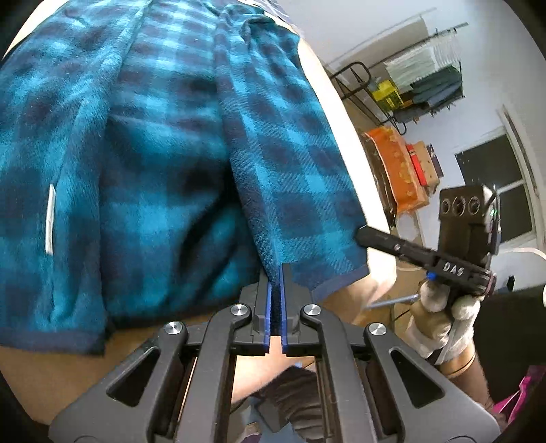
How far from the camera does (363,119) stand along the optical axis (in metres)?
2.014

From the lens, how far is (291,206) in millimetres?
139

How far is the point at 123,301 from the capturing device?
9.5cm

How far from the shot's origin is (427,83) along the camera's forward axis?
1.437m

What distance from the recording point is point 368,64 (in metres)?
1.733

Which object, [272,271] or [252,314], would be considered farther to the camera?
[272,271]

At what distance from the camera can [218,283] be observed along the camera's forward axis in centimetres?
14.3

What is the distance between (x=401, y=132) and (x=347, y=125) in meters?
3.070

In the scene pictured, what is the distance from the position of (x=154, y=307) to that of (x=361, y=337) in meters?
0.118

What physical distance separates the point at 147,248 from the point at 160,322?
0.053 m

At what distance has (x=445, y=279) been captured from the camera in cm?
13.2

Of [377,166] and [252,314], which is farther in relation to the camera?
[377,166]

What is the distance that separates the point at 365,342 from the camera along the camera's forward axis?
2.44 inches

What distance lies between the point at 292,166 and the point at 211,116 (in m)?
0.082

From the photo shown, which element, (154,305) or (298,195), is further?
(298,195)

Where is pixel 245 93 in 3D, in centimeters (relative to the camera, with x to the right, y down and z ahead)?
(-2.4, -9.9, 15.0)

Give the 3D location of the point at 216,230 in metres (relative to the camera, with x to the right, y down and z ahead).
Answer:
(-0.041, 0.010, 0.146)

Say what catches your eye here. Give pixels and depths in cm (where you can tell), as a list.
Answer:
- orange bag (399, 167): 145.9 cm
- window (490, 161)
- white tag (50, 218)
